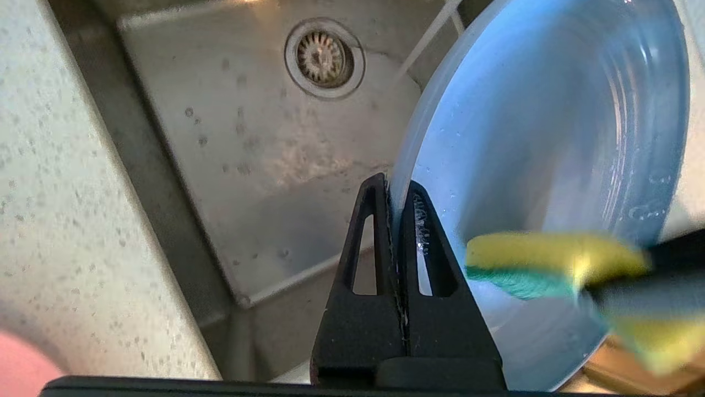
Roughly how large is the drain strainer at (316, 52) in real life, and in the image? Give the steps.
True size ≈ 11.8 cm
Endpoints: (290, 33), (359, 85)
Apparent size = sqrt((359 - 290)^2 + (85 - 33)^2) = 86 px
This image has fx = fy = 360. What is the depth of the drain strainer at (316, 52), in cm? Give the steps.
Distance = focal length * true size / apparent size = 360 * 11.8 / 86 = 49.4 cm
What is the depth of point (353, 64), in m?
0.527
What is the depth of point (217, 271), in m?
0.449
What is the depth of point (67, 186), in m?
0.219
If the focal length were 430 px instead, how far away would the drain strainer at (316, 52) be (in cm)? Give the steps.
Distance = focal length * true size / apparent size = 430 * 11.8 / 86 = 59.0 cm
